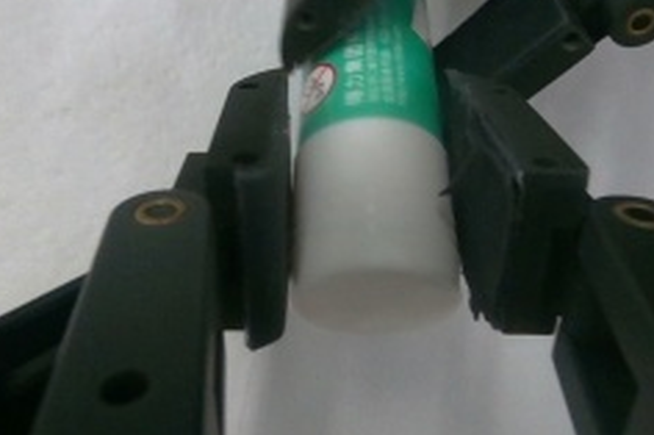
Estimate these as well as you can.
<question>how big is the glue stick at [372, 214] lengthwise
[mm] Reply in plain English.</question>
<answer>Maybe 49 mm.</answer>
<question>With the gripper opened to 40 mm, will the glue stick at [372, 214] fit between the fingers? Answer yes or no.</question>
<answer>Yes</answer>
